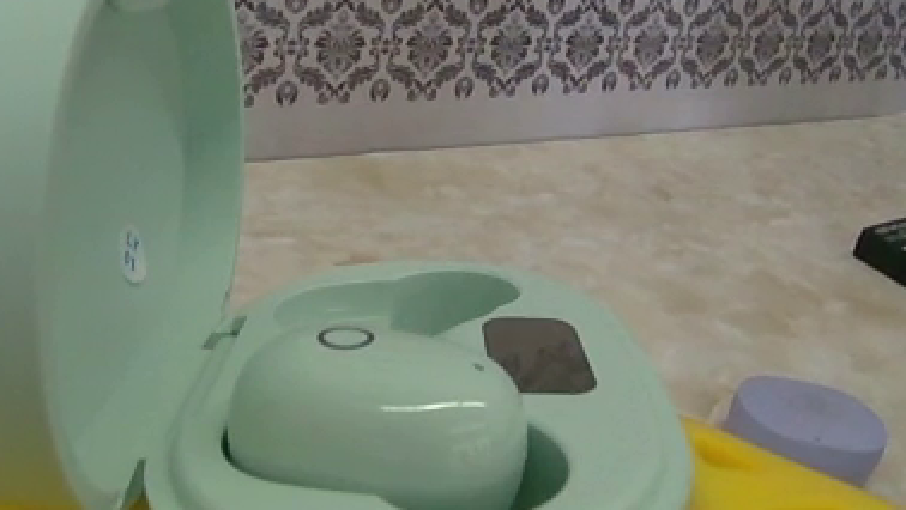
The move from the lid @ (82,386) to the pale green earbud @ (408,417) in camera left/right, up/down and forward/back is 0.023 m to the right, 0.000 m down and 0.006 m back.
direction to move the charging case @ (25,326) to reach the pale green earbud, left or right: right
